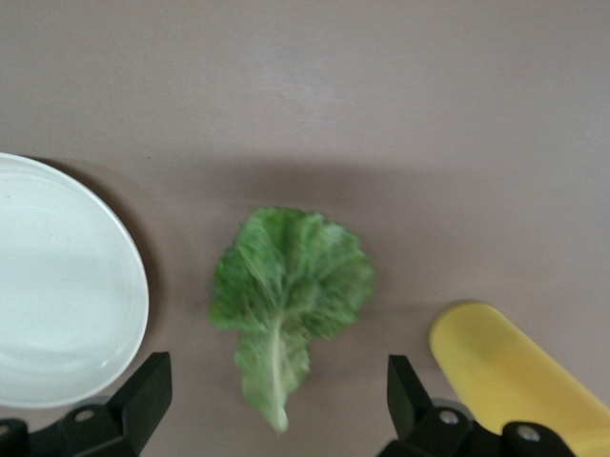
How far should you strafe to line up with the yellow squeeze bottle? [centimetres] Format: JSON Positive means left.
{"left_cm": -13.0}
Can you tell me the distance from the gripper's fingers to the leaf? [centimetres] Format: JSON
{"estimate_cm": 11.4}
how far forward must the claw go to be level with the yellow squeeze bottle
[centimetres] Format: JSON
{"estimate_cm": 4.5}
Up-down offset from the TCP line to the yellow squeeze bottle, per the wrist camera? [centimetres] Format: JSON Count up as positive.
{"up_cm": -3.4}
